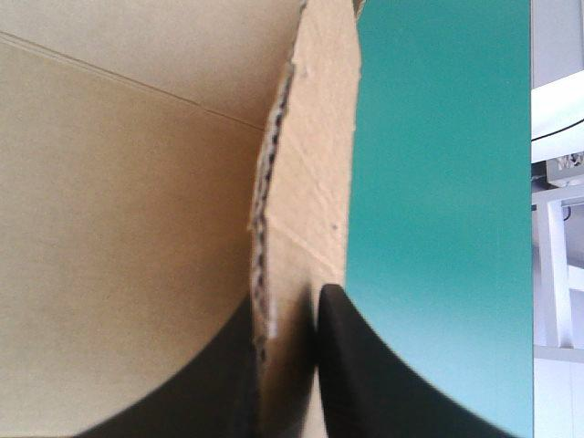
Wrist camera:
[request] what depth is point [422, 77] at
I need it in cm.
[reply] 38.3 centimetres
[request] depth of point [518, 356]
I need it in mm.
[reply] 389 millimetres
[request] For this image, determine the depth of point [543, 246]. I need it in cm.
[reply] 141.1 centimetres
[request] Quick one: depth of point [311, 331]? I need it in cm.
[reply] 12.5 centimetres
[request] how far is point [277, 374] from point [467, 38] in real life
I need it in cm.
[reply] 41.4 centimetres
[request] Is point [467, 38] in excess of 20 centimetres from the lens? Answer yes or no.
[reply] yes
